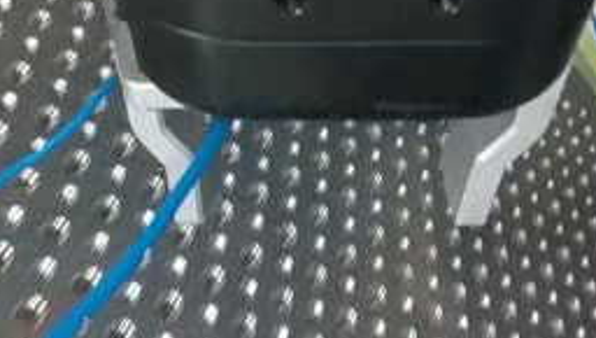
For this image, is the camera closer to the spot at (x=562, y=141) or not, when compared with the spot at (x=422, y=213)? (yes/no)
no
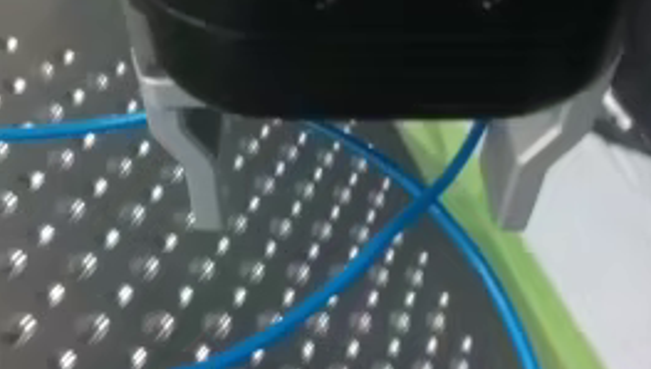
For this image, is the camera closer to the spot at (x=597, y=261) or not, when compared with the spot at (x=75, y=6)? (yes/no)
no
